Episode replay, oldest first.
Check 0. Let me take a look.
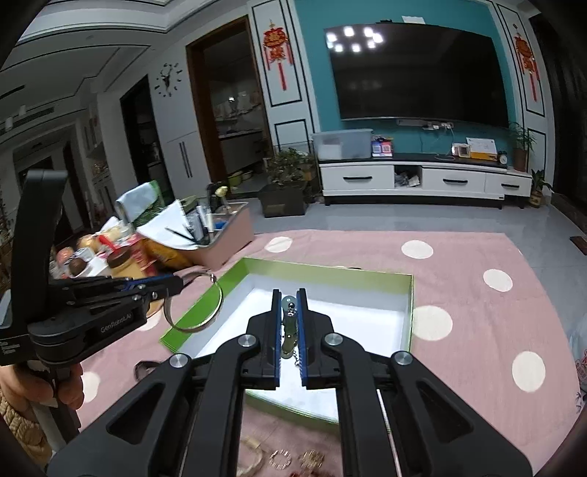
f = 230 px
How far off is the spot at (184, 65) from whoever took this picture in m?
1.91 m

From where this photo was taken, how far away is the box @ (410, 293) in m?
0.25 m

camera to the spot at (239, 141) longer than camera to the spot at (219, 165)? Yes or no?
yes

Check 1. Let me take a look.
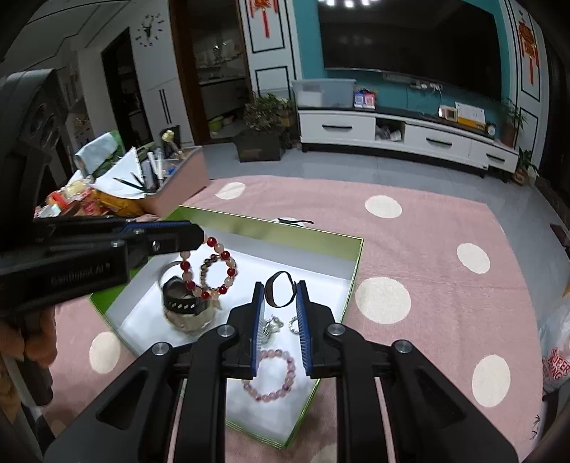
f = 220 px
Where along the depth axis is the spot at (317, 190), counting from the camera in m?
0.44 m

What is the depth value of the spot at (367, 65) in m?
1.33 m

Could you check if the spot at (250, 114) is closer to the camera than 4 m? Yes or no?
yes

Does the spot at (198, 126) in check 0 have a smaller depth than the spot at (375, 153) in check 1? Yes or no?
no

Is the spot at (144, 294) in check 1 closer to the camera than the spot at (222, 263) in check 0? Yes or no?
yes

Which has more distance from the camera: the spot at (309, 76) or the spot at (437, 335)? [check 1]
the spot at (309, 76)

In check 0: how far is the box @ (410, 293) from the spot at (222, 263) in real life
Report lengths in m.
0.41 m

